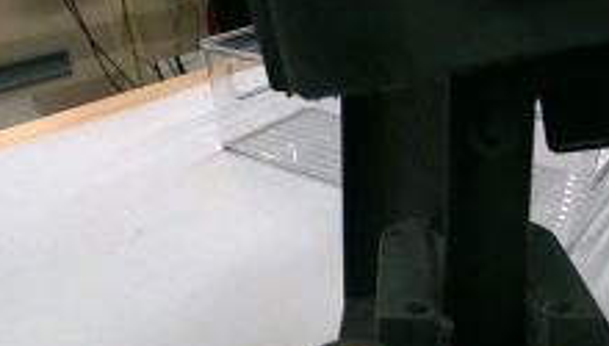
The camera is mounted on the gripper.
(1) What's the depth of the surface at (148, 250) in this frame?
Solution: ~12.7 inches
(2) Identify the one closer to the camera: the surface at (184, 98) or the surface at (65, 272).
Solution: the surface at (65, 272)
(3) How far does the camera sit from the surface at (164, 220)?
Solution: ~13.9 inches
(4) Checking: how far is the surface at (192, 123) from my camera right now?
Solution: ~19.2 inches
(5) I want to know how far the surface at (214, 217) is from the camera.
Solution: ~13.8 inches
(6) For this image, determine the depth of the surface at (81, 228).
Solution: ~13.8 inches
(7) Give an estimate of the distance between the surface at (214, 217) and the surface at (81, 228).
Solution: ~2.8 inches
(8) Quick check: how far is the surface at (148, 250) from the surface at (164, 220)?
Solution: ~1.3 inches
